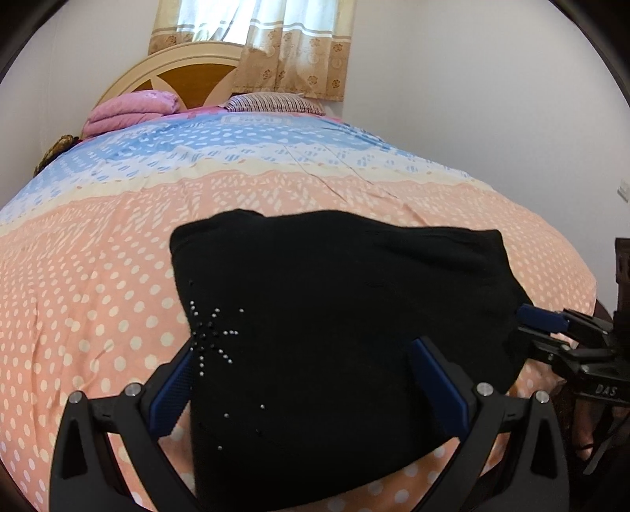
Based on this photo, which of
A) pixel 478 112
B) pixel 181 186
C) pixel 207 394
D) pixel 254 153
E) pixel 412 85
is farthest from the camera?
pixel 412 85

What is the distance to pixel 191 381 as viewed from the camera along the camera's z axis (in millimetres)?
90

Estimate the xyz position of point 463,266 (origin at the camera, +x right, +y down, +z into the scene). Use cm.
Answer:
(12.0, -0.2, 15.8)

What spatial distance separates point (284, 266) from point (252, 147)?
47.7 cm

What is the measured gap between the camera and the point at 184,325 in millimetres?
141

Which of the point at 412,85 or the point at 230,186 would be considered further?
the point at 412,85

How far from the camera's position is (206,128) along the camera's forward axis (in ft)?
2.27

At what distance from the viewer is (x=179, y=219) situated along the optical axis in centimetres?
23.7

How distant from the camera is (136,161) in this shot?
40.8cm

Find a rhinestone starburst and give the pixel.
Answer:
(213, 335)

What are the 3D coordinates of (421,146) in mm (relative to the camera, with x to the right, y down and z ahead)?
(849, -907, 1482)

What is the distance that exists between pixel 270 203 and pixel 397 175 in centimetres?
33.4

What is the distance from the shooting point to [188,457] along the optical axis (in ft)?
0.26

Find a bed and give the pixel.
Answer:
[99,295]

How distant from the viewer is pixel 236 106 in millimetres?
1117

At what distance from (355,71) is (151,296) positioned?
7.113 feet

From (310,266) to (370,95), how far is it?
87.16 inches

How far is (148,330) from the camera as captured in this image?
13.4 cm

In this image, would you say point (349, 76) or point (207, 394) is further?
point (349, 76)
